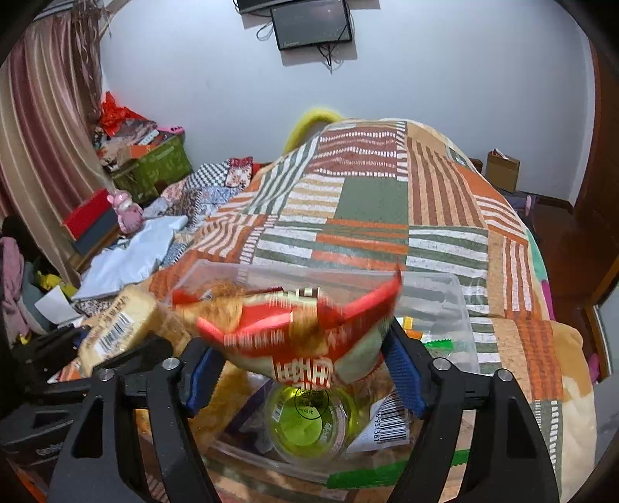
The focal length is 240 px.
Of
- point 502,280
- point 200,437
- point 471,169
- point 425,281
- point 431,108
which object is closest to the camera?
point 200,437

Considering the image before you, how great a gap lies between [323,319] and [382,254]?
231 millimetres

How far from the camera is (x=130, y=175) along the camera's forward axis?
46.37 inches

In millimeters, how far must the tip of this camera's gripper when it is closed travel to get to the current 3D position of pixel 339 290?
79

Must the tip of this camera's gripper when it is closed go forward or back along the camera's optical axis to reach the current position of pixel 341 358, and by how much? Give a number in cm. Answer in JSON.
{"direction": "back", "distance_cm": 5.3}

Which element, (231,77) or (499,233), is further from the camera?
(231,77)

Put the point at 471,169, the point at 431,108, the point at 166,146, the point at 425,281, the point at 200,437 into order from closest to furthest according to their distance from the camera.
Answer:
the point at 200,437 → the point at 425,281 → the point at 471,169 → the point at 431,108 → the point at 166,146

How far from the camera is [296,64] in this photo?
3.354ft

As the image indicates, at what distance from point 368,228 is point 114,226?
43.72 inches

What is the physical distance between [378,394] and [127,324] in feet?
0.48

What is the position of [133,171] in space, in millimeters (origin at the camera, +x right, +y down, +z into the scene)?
(-1059, -536, 1152)

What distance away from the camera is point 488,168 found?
93.4 cm

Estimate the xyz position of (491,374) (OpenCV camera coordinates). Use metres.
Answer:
(0.171, 0.107, 0.145)

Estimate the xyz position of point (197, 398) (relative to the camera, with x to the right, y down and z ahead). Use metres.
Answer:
(-0.034, 0.046, 0.063)

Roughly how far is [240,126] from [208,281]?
1456 millimetres

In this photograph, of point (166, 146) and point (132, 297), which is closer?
point (132, 297)

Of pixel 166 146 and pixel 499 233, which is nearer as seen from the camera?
pixel 499 233

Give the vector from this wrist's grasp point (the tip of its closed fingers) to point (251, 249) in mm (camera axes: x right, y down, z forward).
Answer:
(-71, -47, 195)

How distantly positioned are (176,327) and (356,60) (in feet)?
4.66

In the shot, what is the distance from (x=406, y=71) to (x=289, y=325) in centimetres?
144.9

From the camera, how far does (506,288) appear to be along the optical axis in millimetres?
236

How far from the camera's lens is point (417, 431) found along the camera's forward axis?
0.07 meters

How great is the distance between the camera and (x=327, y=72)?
102.8 cm

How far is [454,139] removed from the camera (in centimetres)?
111.2

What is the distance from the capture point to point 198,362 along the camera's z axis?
74 millimetres

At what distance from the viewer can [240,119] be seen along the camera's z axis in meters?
1.33

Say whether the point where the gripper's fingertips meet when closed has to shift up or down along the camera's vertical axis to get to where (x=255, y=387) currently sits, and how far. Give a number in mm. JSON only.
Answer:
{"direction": "down", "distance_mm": 51}
